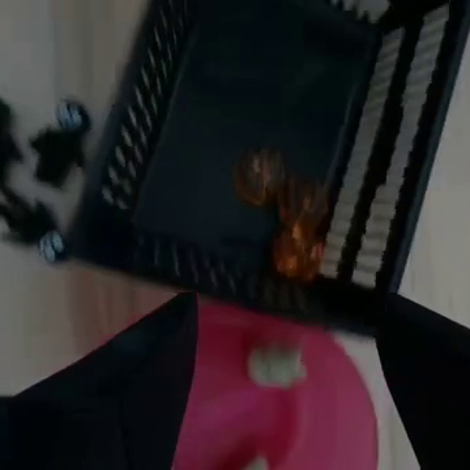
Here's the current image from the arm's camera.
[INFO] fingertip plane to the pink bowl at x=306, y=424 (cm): 5.8
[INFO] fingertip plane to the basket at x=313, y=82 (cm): 11.5
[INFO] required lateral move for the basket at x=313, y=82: right
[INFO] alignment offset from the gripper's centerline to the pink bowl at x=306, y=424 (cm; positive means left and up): -1.8, -9.5
